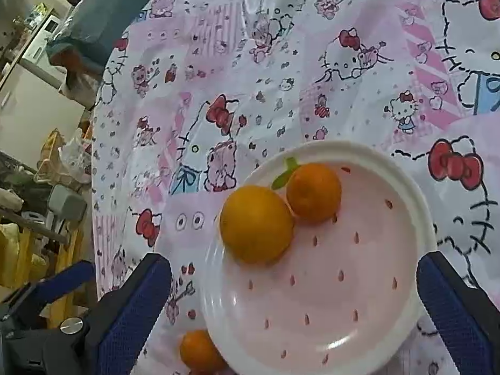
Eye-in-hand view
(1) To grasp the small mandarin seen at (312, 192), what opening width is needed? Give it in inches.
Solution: 1.7 inches
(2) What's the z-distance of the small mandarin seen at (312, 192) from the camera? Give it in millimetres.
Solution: 251 millimetres
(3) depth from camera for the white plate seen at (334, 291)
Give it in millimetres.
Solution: 235 millimetres
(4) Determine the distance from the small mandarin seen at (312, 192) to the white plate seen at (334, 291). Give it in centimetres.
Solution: 7.7 centimetres
